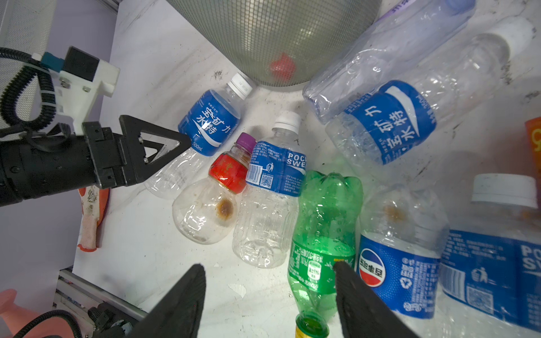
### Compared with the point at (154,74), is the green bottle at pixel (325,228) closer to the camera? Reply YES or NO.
YES

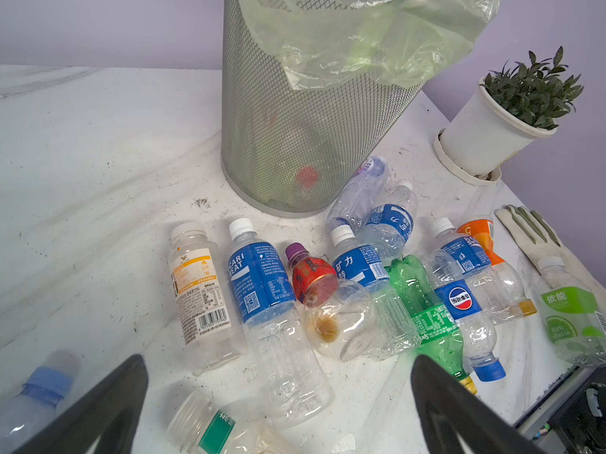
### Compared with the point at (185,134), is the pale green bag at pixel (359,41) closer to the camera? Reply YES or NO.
YES

